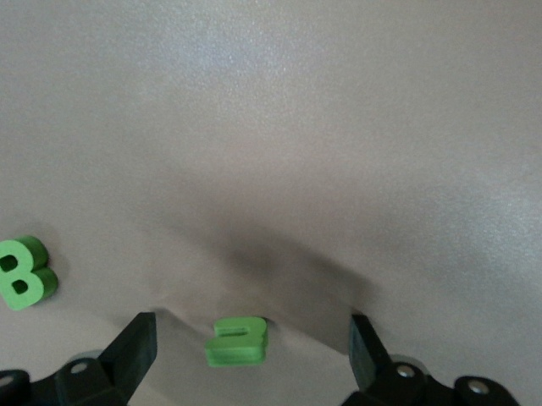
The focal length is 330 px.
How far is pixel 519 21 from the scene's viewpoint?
0.379 ft

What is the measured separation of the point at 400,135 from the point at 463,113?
0.024 m

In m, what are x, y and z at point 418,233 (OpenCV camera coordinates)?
(0.059, 0.011, 0.133)

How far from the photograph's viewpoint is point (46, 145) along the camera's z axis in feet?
0.460

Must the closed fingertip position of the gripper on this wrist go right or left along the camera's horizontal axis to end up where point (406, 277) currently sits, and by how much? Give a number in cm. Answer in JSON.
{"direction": "right", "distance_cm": 6.6}

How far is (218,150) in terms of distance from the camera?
0.134m

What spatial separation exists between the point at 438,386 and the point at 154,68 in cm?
15.3

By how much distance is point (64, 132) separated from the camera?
0.454 feet

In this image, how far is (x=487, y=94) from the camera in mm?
121

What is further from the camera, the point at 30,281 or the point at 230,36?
the point at 30,281

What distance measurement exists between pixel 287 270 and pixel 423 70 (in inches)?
3.74

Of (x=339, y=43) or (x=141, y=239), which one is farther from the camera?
(x=141, y=239)

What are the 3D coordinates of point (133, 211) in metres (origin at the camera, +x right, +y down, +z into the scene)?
(-0.061, 0.002, 0.143)

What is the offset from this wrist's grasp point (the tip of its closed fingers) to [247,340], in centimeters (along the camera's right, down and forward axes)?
(0.0, -0.9, -3.3)

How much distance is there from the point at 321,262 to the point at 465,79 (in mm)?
90

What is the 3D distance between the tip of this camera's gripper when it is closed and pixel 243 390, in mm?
27

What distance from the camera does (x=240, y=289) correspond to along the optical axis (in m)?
0.146

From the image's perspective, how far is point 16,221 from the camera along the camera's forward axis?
0.149 metres

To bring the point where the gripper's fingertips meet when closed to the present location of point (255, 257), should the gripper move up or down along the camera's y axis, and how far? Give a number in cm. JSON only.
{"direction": "up", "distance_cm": 4.0}

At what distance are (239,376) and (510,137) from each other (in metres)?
0.154

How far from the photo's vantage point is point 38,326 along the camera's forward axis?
159 millimetres

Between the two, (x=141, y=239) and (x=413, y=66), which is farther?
(x=141, y=239)

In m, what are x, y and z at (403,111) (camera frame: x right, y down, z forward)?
(0.050, -0.036, 0.125)

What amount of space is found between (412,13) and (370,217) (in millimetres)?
77

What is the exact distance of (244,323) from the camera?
142 mm
